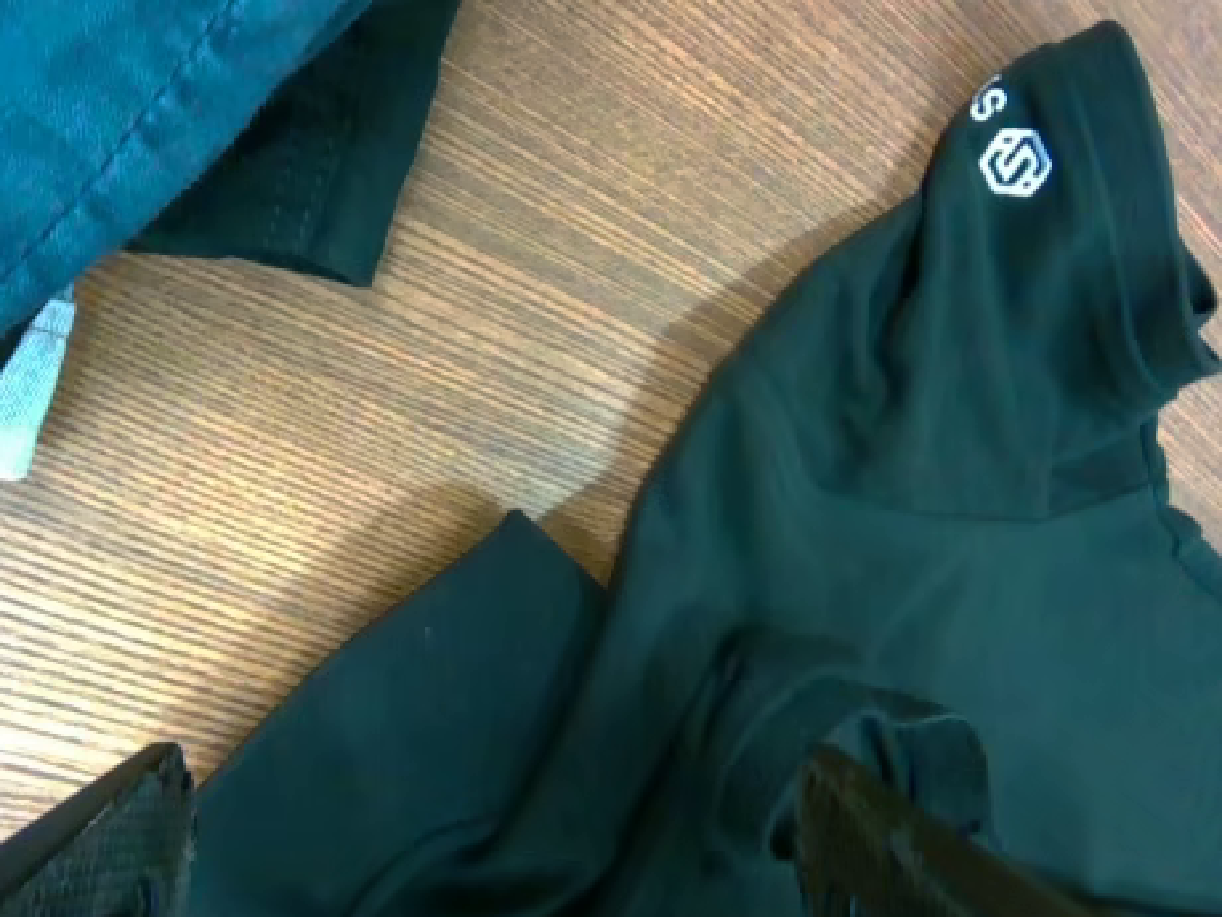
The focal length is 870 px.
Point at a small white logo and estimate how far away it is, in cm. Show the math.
Position in the image: (1016, 163)
Endpoints: (1014, 128), (1014, 195)
Span in the image = 195 − 128 = 67 px
True span ≈ 1.8 cm
Distance = focal length × true span ÷ span in the image = 870 × 1.8 ÷ 67 = 23.4 cm
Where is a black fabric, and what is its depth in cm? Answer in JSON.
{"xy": [920, 586], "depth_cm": 26.3}
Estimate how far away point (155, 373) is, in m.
0.173
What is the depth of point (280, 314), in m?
0.181
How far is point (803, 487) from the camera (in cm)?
23.6
